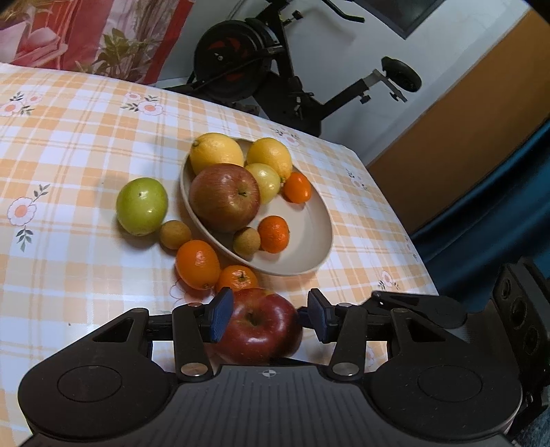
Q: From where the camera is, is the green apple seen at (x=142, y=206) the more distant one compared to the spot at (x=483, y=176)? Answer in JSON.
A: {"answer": false}
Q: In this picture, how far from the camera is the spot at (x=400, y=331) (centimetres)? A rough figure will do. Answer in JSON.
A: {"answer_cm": 7}
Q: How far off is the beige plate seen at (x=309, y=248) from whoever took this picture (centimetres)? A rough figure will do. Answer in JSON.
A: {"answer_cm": 30}
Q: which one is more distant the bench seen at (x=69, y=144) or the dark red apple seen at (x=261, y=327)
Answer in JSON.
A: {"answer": "bench"}
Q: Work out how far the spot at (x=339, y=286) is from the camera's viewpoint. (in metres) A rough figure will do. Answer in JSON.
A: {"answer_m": 0.31}
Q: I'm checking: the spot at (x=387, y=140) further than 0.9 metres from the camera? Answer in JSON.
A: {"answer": true}
